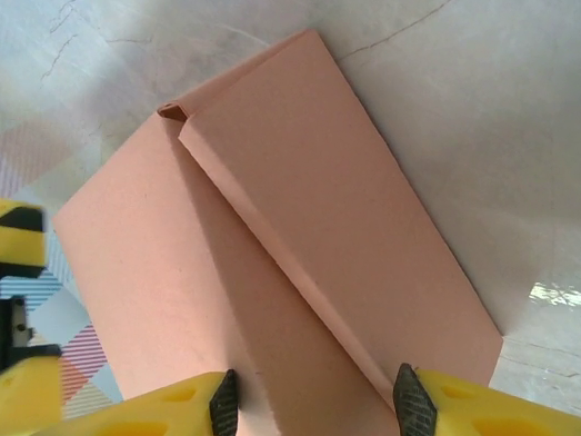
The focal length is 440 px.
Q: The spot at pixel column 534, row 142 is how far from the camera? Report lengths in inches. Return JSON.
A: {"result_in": 3.2}
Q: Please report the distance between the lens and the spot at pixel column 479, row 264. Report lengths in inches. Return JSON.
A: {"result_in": 4.4}
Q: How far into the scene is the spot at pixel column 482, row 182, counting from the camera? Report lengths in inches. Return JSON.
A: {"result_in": 3.7}
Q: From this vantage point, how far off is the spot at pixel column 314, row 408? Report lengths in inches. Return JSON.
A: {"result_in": 3.4}
